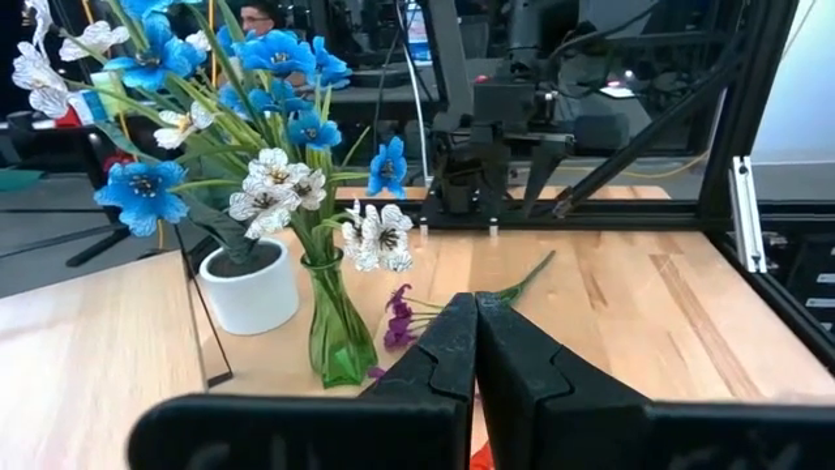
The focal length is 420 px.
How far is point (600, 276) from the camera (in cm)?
53.4
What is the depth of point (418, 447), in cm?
3.6
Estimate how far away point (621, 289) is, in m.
0.506
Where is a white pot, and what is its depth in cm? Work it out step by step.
Location: (253, 299)
Opposite edges: (208, 297), (293, 279)
Apparent size = sqrt((293 - 208)^2 + (297 - 279)^2) = 87 px
Physical size: about 9.3 cm
Depth = focal length * physical size / apparent size = 420 * 9.3 / 87 = 44.9 cm
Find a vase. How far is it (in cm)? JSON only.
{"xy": [341, 347], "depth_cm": 40.6}
